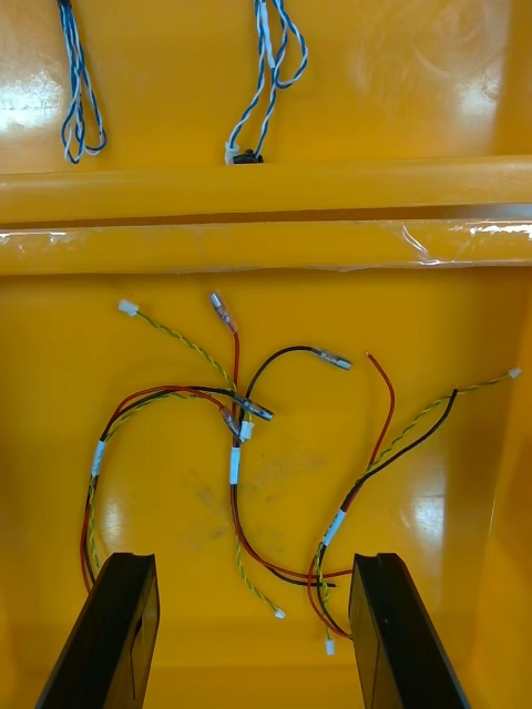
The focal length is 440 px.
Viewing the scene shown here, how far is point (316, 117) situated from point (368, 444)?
0.546 ft

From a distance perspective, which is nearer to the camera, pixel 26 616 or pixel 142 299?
pixel 142 299

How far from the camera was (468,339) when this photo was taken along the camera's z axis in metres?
0.225

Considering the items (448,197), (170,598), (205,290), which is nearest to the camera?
(448,197)

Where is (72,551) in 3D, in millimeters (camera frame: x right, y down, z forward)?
(-111, 119, 262)

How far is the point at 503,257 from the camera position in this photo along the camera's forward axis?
14.9 centimetres

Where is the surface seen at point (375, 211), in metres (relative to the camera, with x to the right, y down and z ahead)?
(0.039, -0.047, 0.144)

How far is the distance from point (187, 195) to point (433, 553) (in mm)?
249

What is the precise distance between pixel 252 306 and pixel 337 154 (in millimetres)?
80

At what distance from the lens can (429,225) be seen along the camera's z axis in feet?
0.478

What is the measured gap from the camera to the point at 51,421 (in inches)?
9.29

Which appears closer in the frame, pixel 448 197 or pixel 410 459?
pixel 448 197

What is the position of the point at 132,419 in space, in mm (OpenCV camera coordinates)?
(-67, 35, 236)

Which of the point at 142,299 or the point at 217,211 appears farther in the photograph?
the point at 142,299

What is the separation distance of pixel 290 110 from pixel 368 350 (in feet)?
0.391

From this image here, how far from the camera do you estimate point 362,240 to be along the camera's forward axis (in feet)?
0.482

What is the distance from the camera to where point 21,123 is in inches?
7.56

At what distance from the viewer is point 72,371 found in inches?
8.97

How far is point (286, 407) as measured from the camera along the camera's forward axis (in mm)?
235

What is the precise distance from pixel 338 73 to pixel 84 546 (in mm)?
283

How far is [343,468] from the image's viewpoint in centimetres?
24.6

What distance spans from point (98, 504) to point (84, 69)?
22.0 cm

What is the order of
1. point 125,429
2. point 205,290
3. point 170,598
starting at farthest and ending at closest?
point 170,598, point 125,429, point 205,290
